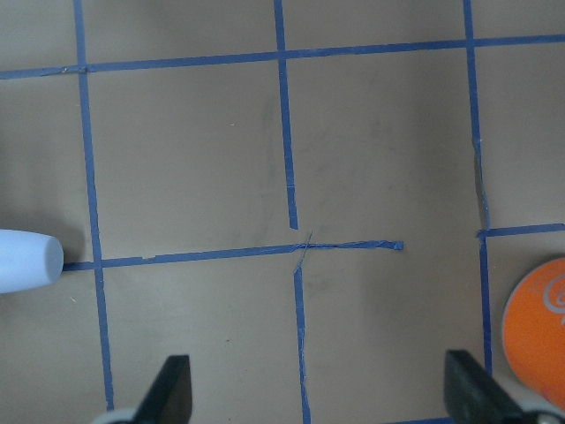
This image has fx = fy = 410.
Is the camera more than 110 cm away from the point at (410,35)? Nope.
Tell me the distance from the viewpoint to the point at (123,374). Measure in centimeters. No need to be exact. The camera is 51 cm from the point at (123,374).
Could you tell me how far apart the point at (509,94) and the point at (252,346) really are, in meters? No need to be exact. About 0.45 m, straight-line.
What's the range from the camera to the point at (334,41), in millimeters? 501 mm or so.
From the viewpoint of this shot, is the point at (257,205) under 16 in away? Nope.
